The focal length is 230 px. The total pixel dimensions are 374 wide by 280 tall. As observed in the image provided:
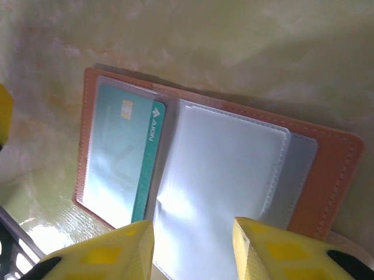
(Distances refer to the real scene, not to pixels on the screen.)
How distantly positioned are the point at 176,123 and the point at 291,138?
0.191 feet

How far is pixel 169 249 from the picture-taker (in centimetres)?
13.7

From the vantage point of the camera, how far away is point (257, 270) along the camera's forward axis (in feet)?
0.20

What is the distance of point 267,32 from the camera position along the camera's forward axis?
0.10 m

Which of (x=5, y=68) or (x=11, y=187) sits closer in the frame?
(x=5, y=68)

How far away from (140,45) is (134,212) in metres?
0.10

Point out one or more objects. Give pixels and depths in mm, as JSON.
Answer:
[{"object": "credit card", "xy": [117, 158], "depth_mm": 145}, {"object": "card holder", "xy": [333, 175], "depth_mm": 93}]

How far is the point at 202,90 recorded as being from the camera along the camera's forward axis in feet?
0.39

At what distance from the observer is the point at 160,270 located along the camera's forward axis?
0.15m

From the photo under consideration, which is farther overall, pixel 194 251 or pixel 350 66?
pixel 194 251

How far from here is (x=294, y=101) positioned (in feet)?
0.32

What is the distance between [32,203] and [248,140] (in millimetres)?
226

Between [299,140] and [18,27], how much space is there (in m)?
0.25

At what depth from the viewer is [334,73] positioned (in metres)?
0.09

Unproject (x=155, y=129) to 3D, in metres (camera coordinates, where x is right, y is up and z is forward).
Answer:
(-0.018, 0.006, 0.127)

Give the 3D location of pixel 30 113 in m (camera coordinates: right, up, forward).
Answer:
(-0.145, 0.025, 0.206)

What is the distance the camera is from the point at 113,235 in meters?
0.08
